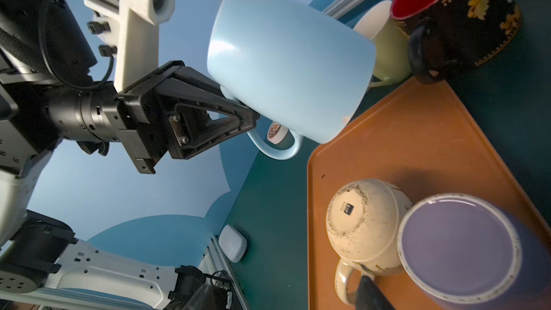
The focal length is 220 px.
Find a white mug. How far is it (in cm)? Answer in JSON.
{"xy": [288, 60], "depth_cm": 14.4}
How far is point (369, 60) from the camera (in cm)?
14.3
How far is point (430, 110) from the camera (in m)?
0.31
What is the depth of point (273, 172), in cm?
63.0
